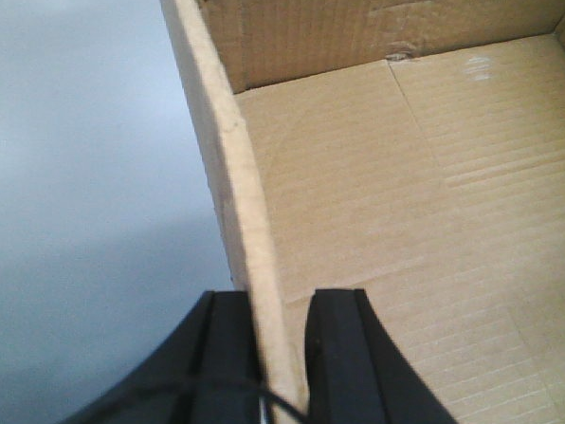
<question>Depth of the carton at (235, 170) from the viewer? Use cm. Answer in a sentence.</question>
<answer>Relative to the camera, the carton at (235, 170) sits at a depth of 9.1 centimetres.</answer>
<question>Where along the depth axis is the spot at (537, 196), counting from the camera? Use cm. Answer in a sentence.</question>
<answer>The camera is separated from the spot at (537, 196) by 32.0 centimetres.</answer>
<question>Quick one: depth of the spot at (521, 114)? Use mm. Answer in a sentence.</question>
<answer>The distance from the camera to the spot at (521, 114) is 346 millimetres.</answer>
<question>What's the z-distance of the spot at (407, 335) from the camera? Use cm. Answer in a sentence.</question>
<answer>Seen from the camera, the spot at (407, 335) lies at a depth of 27.6 centimetres.</answer>
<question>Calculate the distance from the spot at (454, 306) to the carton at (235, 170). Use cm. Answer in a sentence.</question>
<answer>The actual distance between the spot at (454, 306) and the carton at (235, 170) is close to 23.2 centimetres.</answer>
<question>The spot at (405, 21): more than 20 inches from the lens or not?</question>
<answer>No.</answer>
